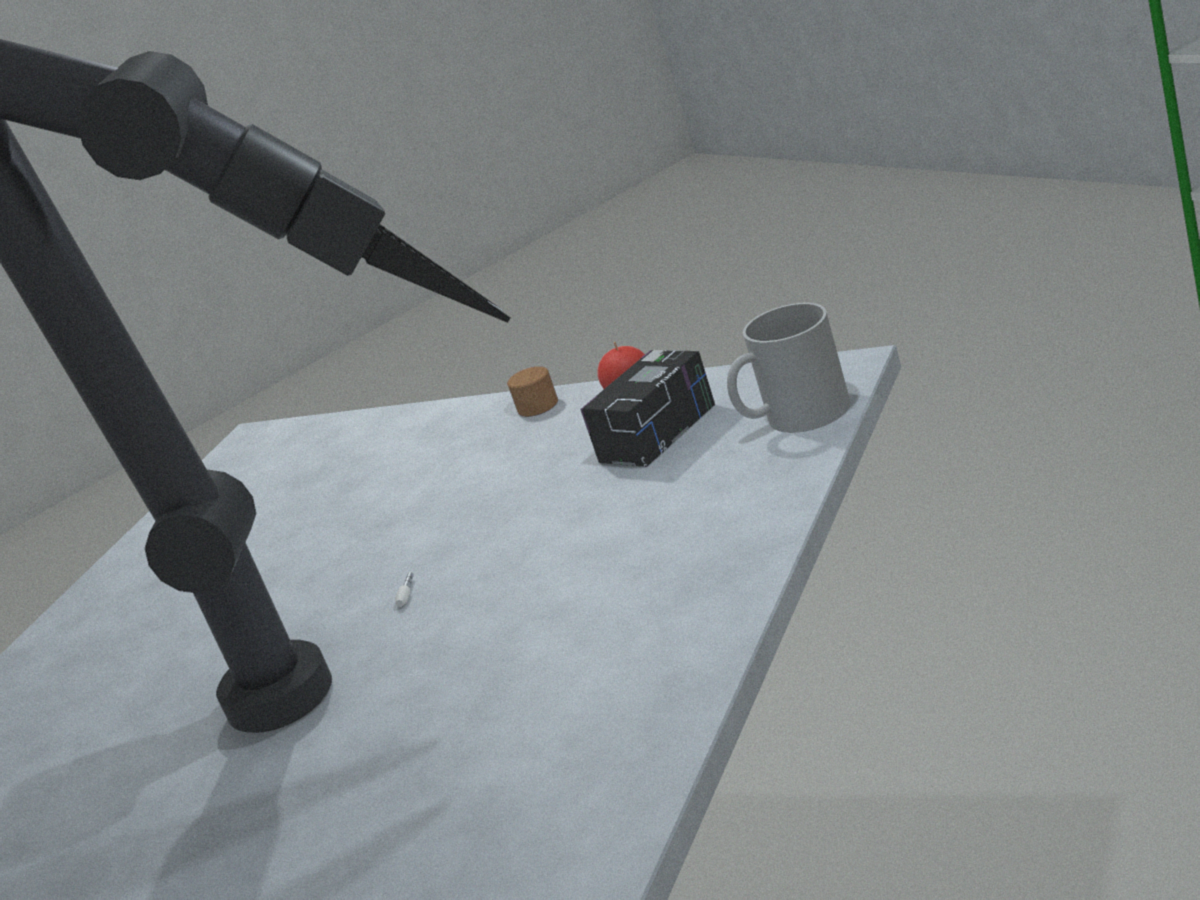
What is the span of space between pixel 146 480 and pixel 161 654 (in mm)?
343

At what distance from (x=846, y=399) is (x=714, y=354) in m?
2.475

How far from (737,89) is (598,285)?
94.6 centimetres

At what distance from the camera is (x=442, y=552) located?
173.1 centimetres

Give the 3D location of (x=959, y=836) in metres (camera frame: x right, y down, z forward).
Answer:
(0.512, 0.550, 2.433)

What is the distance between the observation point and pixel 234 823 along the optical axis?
4.633 feet

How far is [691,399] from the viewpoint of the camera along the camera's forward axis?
1810mm

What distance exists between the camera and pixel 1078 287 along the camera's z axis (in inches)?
153.93

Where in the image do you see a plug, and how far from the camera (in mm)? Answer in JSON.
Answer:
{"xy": [404, 591], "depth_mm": 1659}

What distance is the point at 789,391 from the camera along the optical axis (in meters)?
1.705

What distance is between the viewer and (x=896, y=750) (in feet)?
8.676

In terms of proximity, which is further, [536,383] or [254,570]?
[536,383]

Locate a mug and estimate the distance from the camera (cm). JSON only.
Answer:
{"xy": [792, 369], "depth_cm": 169.3}

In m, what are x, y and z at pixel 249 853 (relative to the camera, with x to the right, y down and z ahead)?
(-0.280, 0.323, 1.368)

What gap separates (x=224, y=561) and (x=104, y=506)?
10.643 feet

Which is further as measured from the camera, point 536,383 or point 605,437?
point 536,383

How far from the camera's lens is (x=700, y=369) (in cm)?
181.9

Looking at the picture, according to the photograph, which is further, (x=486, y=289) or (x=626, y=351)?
(x=486, y=289)

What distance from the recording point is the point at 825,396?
1711 mm
